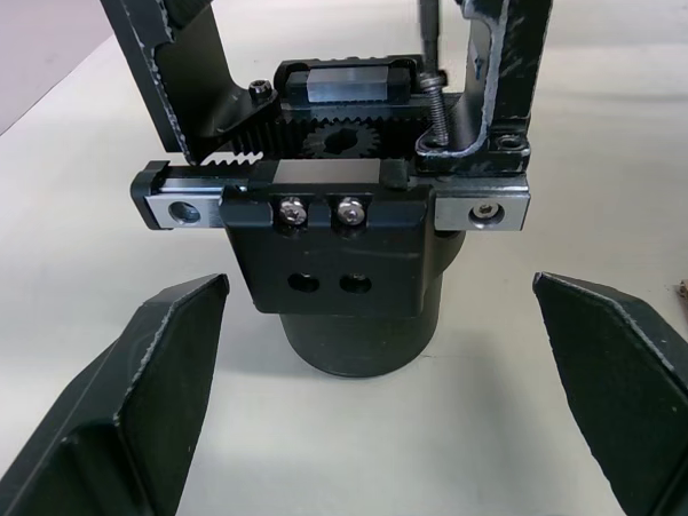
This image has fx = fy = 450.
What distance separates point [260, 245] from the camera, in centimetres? 8.0 centimetres
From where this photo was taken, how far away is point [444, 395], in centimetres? 11.0 centimetres
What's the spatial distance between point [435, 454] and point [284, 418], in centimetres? 3.7 centimetres
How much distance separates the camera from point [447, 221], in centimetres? 8.4 centimetres
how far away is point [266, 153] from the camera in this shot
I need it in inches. 4.3 inches
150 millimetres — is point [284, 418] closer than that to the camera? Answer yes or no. yes
